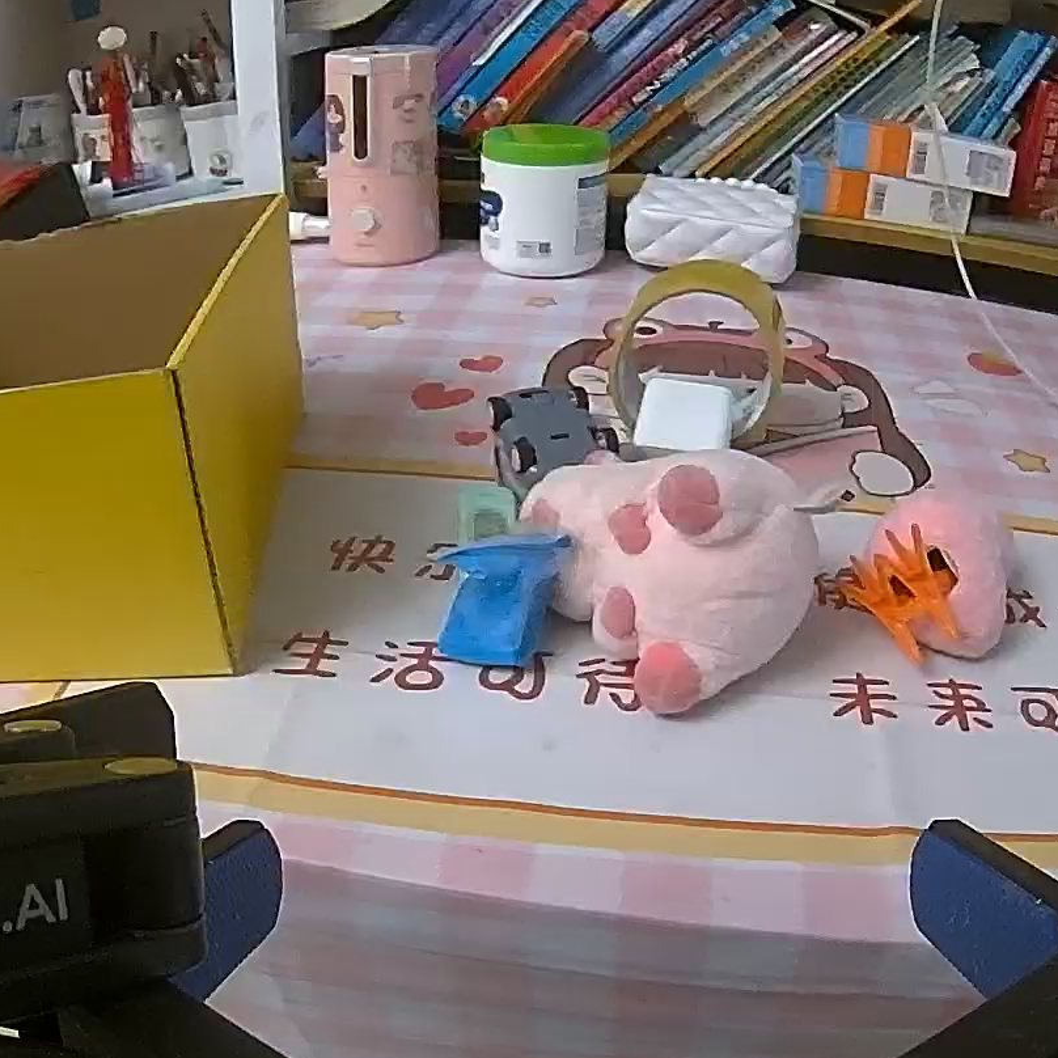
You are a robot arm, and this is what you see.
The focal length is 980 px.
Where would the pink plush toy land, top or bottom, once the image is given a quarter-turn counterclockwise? Top
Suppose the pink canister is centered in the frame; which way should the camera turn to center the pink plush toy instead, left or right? Right
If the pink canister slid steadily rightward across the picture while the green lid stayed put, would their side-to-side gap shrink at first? Yes
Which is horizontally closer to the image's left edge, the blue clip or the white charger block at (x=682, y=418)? The blue clip
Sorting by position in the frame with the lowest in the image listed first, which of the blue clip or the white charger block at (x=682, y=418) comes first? The blue clip
